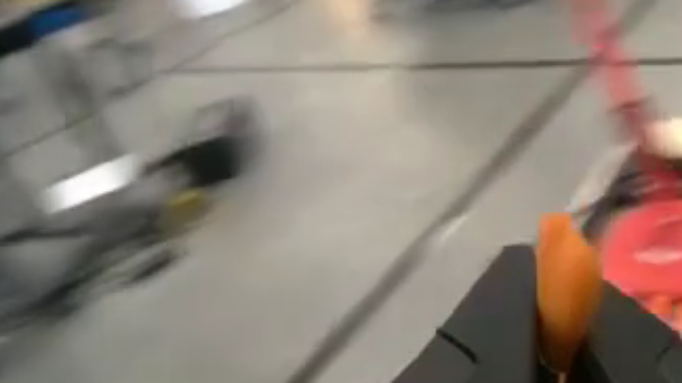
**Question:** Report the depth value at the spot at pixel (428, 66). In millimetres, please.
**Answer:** 3652 millimetres.

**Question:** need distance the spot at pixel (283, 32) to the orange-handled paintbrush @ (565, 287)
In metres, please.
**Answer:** 5.20 metres.

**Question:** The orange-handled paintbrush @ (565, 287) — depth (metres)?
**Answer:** 0.08 metres.

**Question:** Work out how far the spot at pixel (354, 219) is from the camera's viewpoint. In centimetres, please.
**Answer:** 256 centimetres.

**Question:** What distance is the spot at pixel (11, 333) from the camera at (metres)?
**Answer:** 2.74 metres.

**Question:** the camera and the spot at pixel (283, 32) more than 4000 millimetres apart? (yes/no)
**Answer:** Yes.

